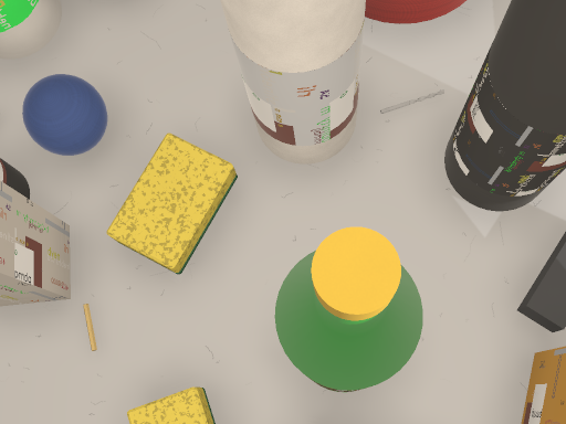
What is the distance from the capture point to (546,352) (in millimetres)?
451

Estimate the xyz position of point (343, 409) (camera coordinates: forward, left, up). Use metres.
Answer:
(0.479, -0.047, -0.155)

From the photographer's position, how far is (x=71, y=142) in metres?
0.515

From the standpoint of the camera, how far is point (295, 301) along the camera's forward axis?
29.2cm

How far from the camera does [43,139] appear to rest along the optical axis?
1.682ft

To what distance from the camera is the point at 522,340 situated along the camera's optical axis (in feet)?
1.587

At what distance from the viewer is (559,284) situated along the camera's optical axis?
1.538 feet

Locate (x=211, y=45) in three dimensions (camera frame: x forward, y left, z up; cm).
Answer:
(58.1, 6.4, 15.0)

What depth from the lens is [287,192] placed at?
535 mm

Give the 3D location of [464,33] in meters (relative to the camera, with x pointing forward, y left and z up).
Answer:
(0.565, -0.162, 0.158)

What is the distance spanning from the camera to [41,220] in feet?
1.600

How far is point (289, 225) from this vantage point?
526 mm
